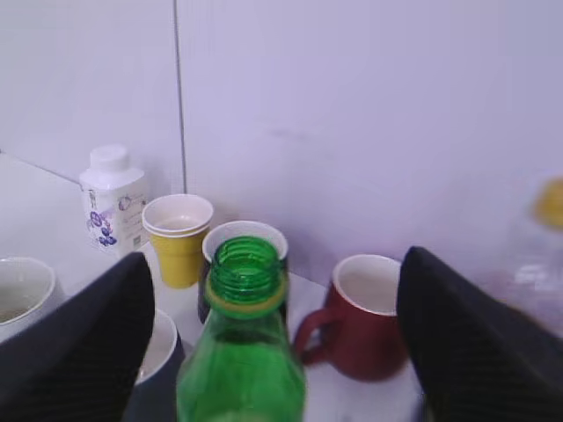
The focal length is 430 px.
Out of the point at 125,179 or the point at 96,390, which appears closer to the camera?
the point at 96,390

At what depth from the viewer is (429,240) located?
0.41 meters

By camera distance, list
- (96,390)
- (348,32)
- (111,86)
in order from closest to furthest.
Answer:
(96,390)
(348,32)
(111,86)

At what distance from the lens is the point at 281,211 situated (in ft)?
1.60

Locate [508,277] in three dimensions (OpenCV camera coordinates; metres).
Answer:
(0.199, 0.073, 0.383)

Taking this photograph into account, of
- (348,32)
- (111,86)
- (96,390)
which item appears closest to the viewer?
(96,390)

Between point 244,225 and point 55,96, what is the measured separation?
0.36m

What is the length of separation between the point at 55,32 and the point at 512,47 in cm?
51.3

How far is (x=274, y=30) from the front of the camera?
0.40 meters

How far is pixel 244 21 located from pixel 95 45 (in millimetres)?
219

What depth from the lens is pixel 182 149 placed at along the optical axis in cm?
52.3

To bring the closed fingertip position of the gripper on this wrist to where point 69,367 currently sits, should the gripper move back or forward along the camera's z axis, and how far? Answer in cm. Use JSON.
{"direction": "back", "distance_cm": 4.5}

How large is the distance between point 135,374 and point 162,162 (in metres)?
0.47

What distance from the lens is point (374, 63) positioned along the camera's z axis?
0.36 m

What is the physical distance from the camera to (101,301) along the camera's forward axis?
0.299 feet

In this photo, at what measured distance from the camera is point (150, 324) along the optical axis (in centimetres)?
11.8

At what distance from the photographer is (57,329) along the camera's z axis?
82 mm

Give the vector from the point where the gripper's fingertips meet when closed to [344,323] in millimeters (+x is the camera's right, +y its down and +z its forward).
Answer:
(53, 84, 246)

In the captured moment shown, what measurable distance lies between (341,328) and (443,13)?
0.865ft

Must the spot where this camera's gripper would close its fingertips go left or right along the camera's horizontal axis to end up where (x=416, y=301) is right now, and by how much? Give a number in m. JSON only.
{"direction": "right", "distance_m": 0.034}

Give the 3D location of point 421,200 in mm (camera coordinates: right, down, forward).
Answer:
(128, 5, 399)

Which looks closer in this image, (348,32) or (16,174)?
(348,32)

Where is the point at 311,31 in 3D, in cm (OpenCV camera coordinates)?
(2.5, -14.3, 37.9)

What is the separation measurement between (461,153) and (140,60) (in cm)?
35.6

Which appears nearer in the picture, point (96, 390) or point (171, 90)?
point (96, 390)

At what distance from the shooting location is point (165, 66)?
18.72 inches

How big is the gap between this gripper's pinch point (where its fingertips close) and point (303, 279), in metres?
0.40
